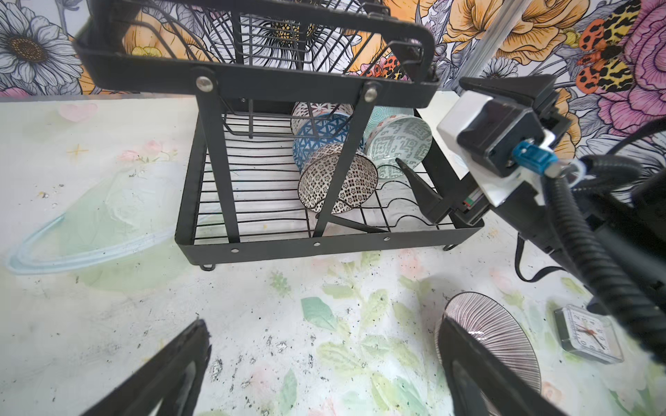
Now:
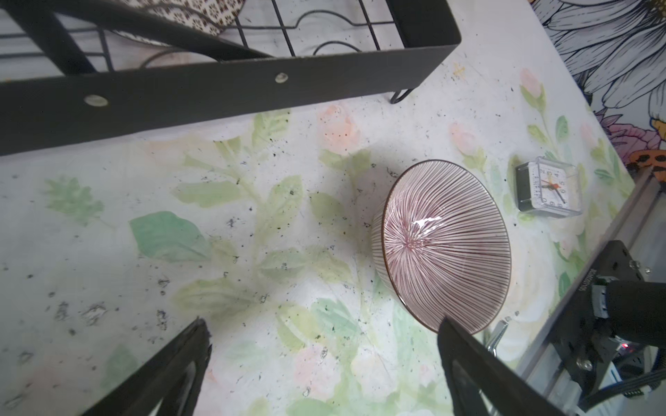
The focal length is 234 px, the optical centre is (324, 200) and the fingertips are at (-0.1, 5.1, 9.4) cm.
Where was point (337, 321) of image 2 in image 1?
[410, 398]
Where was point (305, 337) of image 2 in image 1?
[389, 402]
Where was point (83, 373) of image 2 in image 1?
[273, 379]
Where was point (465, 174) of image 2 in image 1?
[497, 305]
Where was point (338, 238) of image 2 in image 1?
[410, 336]
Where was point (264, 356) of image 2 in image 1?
[363, 406]
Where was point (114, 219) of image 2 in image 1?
[295, 297]
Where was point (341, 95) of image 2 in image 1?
[414, 245]
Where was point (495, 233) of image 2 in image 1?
[526, 353]
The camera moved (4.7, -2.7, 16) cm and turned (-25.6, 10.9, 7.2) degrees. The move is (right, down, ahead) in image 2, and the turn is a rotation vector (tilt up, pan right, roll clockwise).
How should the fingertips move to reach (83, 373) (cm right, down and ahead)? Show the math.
Match in image 1: (273, 379)
Lens distortion: small
Without the rotation = (273, 379) rotated by (25.6, -10.9, -7.2) degrees = (253, 260)
Parallax in x = 253 - 83 = 170 px
Pixels from centre = 253 - 324 = -71 px
Depth = (focal length × move right - pixels from centre × move ahead) / parallax = (234 × 4.7 - (-71) × 16) / 170 = (1099.8 - (-1136)) / 170 = 2235.8 / 170 = 13.2 cm
Right of the camera ≈ -13.6 cm
Down from the camera ≈ 9.2 cm
From the fingertips = (right, down, depth) - fingertips = (-13.6, 9.2, 13.2) - (-0.1, 5.1, 9.4) = (-13.5, 4.1, 3.8) cm
Between the fingers? no
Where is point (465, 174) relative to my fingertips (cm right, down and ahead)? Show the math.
Match in image 1: (497, 305)
Lens distortion: small
Without the rotation = (497, 305) rotated by (25.6, -10.9, -7.2) degrees = (431, 174)
Parallax in x = 431 - 465 = -34 px
Pixels from centre = 431 - 324 = 107 px
Depth = (focal length × move right - pixels from centre × move ahead) / parallax = (234 × 4.7 - 107 × 16) / (-34) = (1099.8 - 1712) / (-34) = -612.2 / (-34) = 18.0 cm
Right of the camera ≈ 10.9 cm
Down from the camera ≈ -1.8 cm
From the fingertips = (right, down, depth) - fingertips = (10.9, -1.8, 18.0) - (-0.1, 5.1, 9.4) = (11.0, -6.9, 8.6) cm
Between the fingers? no
